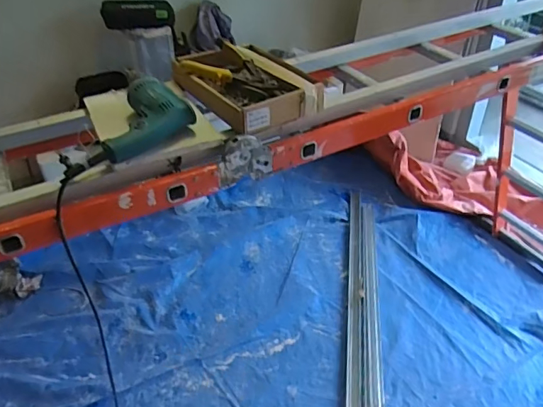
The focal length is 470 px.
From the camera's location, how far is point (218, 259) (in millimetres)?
2338

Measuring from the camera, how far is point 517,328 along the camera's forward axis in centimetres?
196.0

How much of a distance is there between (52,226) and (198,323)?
4.543 ft

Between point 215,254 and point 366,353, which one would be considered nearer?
point 366,353

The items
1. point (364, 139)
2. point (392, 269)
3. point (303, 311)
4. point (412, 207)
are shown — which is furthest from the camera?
point (412, 207)

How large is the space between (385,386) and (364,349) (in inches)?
6.94

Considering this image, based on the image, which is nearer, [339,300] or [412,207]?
[339,300]

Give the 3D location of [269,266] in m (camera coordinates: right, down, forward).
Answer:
(-0.009, 0.310, 2.304)

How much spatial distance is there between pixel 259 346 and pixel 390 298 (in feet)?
2.101

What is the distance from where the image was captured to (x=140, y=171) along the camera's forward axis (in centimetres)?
81.8

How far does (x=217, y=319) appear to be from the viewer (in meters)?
2.072

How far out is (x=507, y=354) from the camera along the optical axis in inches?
73.54

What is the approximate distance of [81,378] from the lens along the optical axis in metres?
1.867

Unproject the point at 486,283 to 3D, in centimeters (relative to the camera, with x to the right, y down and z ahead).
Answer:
(101.1, 37.5, 221.7)

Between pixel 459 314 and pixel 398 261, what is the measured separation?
1.300ft

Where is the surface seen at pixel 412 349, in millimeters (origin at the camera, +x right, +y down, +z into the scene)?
(563, 585, 1886)

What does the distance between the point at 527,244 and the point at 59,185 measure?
84.55 inches

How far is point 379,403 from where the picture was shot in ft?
5.596

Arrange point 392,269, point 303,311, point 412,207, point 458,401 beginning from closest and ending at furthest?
point 458,401 → point 303,311 → point 392,269 → point 412,207

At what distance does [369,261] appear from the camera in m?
2.326

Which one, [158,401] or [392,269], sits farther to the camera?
[392,269]

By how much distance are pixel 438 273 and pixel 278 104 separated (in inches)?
66.25

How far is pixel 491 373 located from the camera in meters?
1.799
